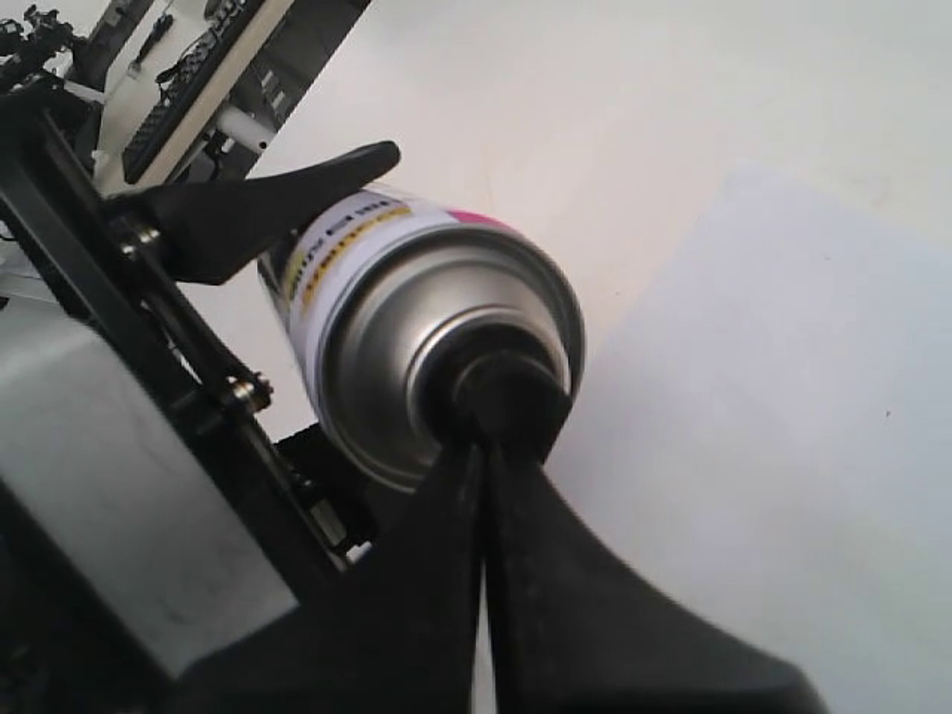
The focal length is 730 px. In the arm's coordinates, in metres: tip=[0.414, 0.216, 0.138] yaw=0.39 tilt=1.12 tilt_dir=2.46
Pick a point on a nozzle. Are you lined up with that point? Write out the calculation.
Nozzle: pixel (506, 390)
Going straight down, the gripper lands at: (855, 651)
Error right in the picture ≈ 0.005 m (measured parallel to the ground, though from here the point appears left of the landing spot)
Error up in the picture ≈ 0.024 m
Picture right, in the arm's axes = (cos(yaw), sin(yaw)) = (cos(0.39), sin(0.39)) = (0.925, 0.380)
Picture up, in the arm's axes = (-sin(yaw), cos(yaw)) = (-0.380, 0.925)
Move = error right × picture right + error up × picture up = 0.005 × (0.925, 0.380) + 0.024 × (-0.380, 0.925) = (-0.004, 0.024) m
Goal = tip + move = (0.414, 0.216) + (-0.004, 0.024) = (0.410, 0.240) m
Length of the move = √((-0.004)² + 0.024²) = 0.024 m
Lined up (within 0.02 m)? 0.024 ≥ 0.02, so no
